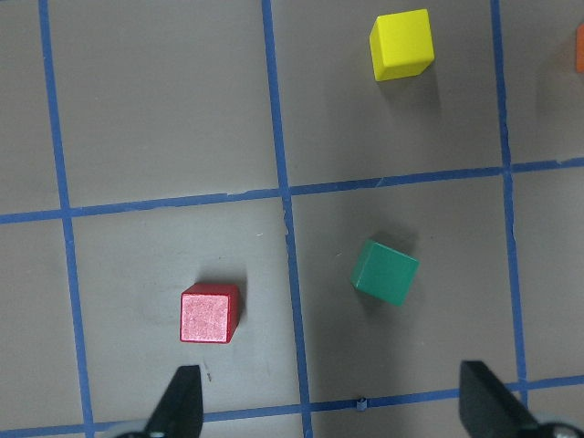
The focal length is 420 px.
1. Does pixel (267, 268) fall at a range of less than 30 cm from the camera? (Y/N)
N
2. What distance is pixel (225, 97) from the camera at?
45.4 cm
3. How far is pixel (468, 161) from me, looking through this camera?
45.6 cm
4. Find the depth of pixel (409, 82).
45.4 cm
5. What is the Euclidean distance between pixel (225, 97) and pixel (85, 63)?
15.5 cm
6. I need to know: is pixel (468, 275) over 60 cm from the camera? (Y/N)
N
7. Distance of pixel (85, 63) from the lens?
45.3 cm
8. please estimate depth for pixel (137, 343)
46.2 cm
